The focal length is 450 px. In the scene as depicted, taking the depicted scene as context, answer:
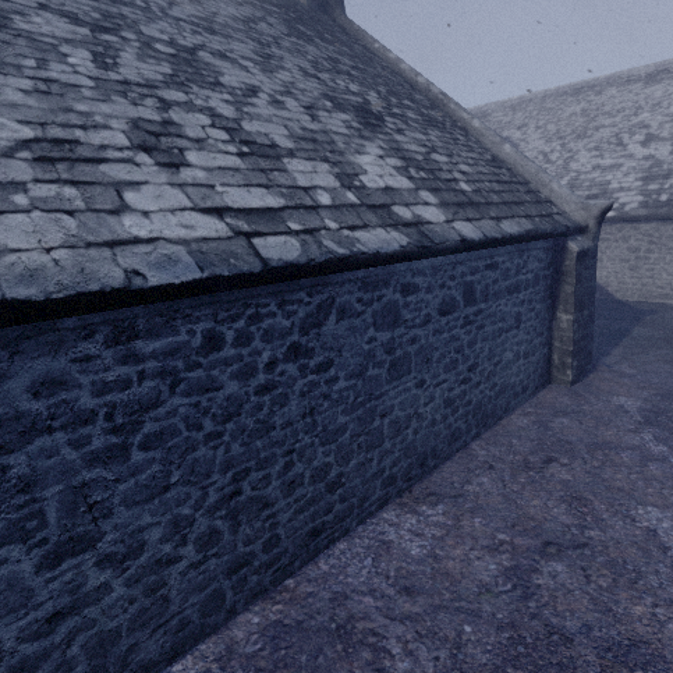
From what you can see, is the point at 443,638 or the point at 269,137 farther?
the point at 269,137

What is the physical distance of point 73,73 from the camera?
3718 millimetres

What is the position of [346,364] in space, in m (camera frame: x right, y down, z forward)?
(0.08, 0.26, 4.41)

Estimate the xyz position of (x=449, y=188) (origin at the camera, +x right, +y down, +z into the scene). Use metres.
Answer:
(1.61, -2.15, 6.38)

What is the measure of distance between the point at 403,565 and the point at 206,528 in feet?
6.37

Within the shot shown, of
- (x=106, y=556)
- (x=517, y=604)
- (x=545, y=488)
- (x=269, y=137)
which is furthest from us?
(x=545, y=488)

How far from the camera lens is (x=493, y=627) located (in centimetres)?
373

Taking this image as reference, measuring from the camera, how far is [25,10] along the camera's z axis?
13.1ft

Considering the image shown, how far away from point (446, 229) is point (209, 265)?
330 centimetres

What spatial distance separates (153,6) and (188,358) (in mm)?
5441

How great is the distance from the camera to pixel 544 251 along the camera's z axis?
7701mm

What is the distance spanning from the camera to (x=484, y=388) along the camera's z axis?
263 inches

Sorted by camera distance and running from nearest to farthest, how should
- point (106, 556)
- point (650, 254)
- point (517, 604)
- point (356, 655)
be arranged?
point (106, 556) < point (356, 655) < point (517, 604) < point (650, 254)

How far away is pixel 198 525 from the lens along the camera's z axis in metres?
3.44

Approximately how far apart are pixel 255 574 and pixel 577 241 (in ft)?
24.5

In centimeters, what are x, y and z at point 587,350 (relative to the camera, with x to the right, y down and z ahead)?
(484, 23, 899)

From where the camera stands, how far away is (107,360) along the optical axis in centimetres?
276

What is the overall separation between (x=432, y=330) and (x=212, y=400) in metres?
3.02

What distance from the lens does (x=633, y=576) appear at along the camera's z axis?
4.20 m

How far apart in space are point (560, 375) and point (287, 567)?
642 centimetres

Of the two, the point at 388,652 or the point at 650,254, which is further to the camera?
the point at 650,254

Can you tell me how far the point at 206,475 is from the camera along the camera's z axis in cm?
343

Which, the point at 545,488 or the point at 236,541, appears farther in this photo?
the point at 545,488
